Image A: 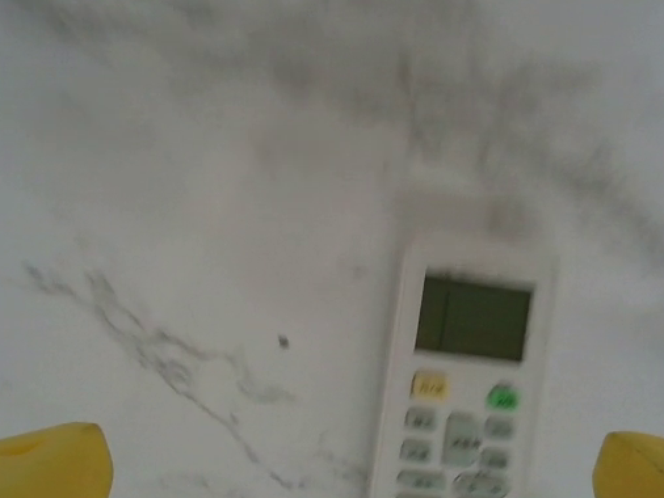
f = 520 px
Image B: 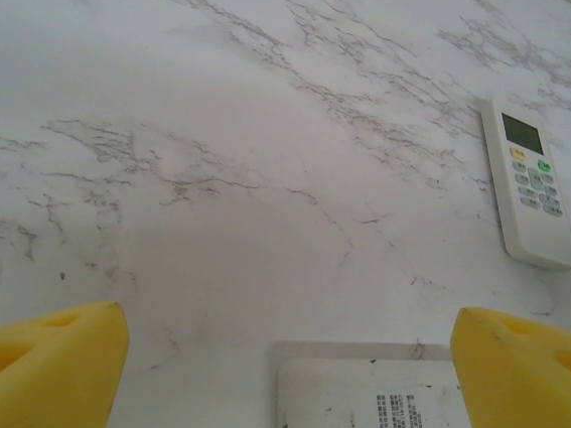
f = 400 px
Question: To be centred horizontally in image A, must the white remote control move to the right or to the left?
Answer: Left.

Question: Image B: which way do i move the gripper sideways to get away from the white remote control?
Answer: Left.

